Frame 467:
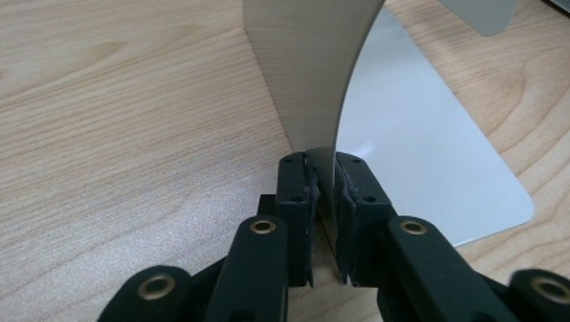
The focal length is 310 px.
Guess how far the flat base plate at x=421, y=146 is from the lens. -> About 11.6 cm.
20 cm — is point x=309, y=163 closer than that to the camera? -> Yes.
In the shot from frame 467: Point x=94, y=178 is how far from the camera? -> About 11.2 cm.
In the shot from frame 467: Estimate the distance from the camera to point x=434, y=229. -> About 6.7 cm.
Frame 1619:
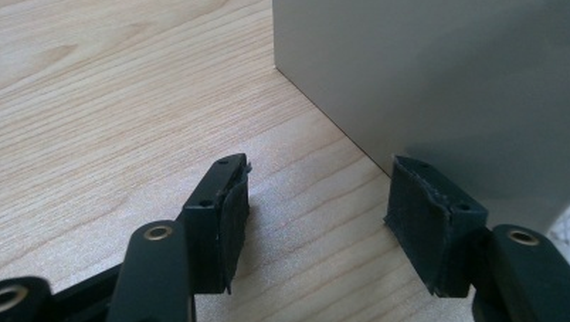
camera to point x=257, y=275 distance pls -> About 9.8 cm.
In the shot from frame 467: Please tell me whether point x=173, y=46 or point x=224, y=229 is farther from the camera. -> Point x=173, y=46.
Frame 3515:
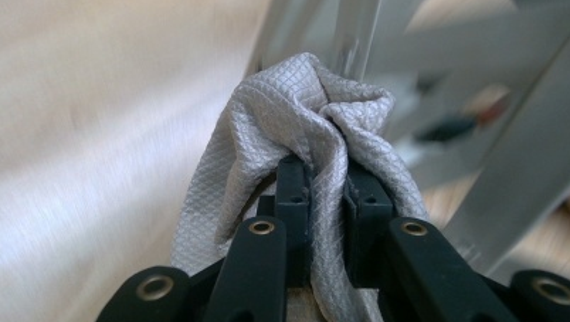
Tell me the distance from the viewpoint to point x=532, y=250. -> About 22.9 cm.
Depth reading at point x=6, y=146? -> About 14.0 cm.
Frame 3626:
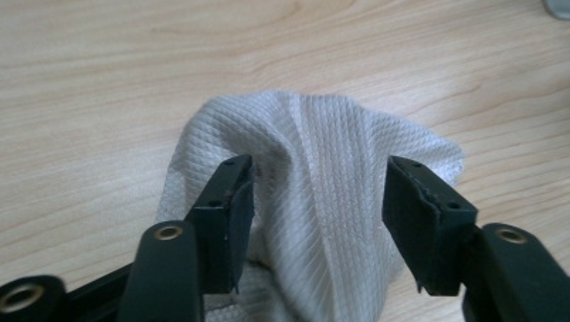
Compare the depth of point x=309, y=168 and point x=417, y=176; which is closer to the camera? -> Point x=417, y=176.
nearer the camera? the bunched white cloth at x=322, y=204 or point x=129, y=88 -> The bunched white cloth at x=322, y=204.
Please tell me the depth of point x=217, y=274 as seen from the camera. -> About 7.4 cm.
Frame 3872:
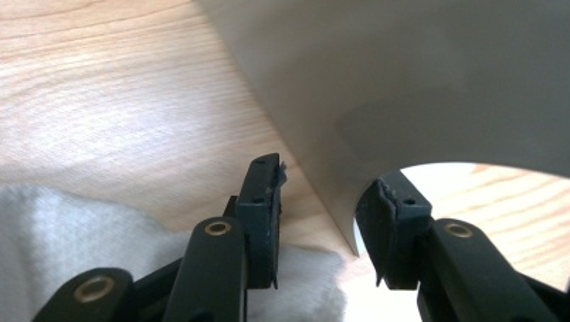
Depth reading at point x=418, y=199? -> About 7.4 cm.
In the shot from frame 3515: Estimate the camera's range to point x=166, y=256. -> About 14.7 cm.
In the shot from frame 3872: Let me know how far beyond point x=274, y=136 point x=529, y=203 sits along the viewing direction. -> About 2.5 cm.
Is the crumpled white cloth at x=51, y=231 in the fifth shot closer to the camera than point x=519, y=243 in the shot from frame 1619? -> No.
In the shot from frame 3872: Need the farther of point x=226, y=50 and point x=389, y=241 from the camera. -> Point x=226, y=50.
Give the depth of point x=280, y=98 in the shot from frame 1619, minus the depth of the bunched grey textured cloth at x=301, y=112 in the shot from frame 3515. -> 4.3 cm.
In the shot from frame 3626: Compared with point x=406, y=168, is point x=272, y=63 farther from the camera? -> Yes.
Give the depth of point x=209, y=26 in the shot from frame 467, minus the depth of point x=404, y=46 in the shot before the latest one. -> -4.0 cm.
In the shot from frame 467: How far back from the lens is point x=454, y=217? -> About 9.7 cm.
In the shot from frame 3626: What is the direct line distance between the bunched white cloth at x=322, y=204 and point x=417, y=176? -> About 6.7 cm.
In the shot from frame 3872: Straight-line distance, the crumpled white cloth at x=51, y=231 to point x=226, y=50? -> About 9.8 cm.
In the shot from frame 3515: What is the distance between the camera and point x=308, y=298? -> About 8.8 cm.
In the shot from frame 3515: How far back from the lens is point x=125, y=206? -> About 14.8 cm.
